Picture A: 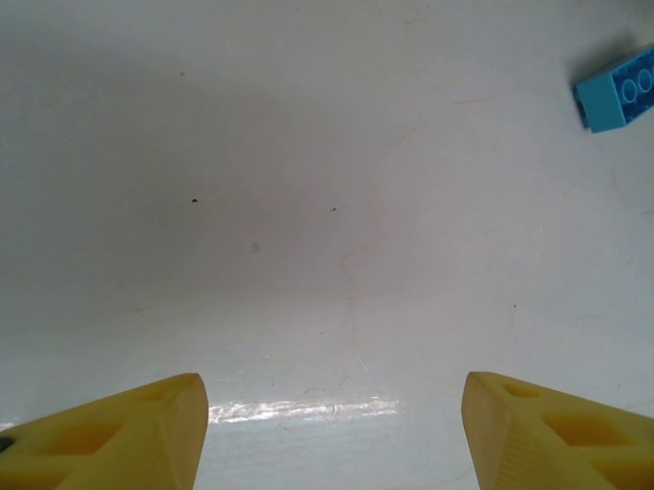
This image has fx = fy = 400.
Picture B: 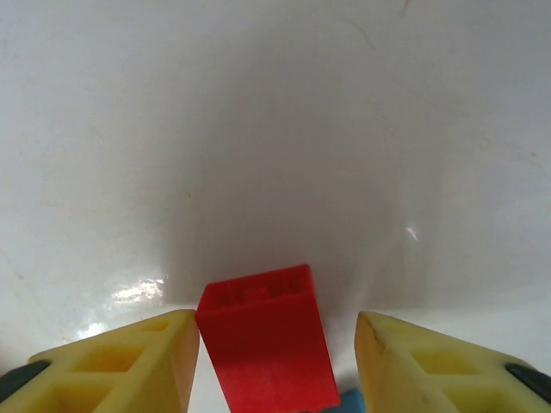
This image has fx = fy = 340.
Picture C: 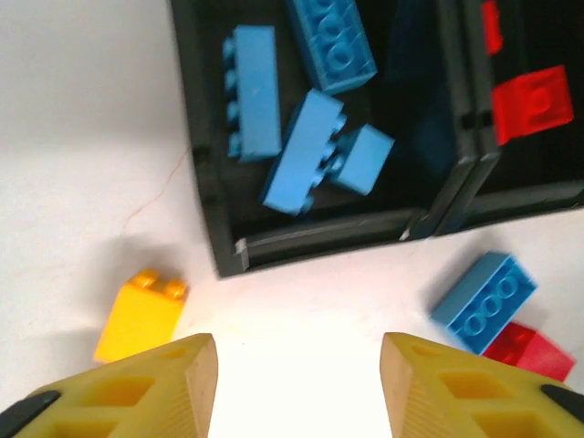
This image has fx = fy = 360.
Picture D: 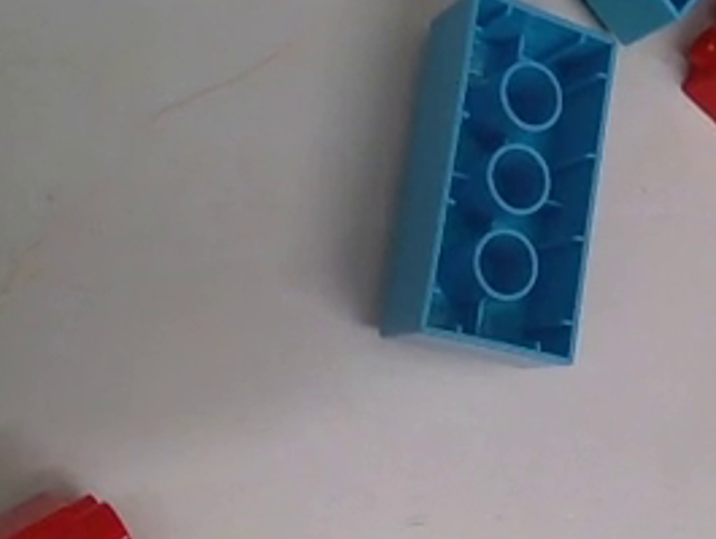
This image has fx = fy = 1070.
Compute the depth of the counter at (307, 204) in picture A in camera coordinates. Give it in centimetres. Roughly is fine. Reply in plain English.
The range from the camera to the counter at (307, 204) in picture A is 17 cm.
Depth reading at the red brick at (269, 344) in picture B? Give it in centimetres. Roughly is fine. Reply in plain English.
The range from the camera to the red brick at (269, 344) in picture B is 9 cm.
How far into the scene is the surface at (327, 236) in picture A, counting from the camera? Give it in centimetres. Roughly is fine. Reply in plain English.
Along the camera's viewing axis, the surface at (327, 236) in picture A is 18 cm out.
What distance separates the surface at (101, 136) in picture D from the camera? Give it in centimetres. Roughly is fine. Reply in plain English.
From where the picture was taken, the surface at (101, 136) in picture D is about 19 cm away.
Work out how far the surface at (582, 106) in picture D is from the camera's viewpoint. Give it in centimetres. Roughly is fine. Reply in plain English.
In camera coordinates, the surface at (582, 106) in picture D has a depth of 20 cm.
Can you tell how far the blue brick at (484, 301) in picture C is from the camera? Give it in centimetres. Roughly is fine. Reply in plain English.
The blue brick at (484, 301) in picture C sits 22 cm from the camera.
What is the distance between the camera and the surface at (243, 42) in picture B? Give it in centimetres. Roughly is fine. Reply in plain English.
The picture puts the surface at (243, 42) in picture B at a depth of 8 cm.
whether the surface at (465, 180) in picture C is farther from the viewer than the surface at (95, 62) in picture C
No
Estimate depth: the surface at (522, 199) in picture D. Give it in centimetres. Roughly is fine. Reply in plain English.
The depth of the surface at (522, 199) in picture D is 20 cm.
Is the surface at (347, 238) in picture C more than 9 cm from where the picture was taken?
Yes
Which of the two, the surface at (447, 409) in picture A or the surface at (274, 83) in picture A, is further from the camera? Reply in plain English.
Depth comparison of the surface at (447, 409) in picture A and the surface at (274, 83) in picture A: the farther is the surface at (447, 409) in picture A.
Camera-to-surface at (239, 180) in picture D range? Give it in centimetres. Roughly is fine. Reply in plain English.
Relative to the camera, the surface at (239, 180) in picture D sits at a depth of 20 cm.
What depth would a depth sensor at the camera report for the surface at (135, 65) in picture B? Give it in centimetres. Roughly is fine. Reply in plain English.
Along the camera's viewing axis, the surface at (135, 65) in picture B is 8 cm out.
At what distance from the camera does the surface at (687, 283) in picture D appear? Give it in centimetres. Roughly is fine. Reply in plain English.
The surface at (687, 283) in picture D has a depth from the camera of 23 cm.
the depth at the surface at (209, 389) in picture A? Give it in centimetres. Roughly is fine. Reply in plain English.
The camera sees the surface at (209, 389) in picture A at a depth of 16 cm.
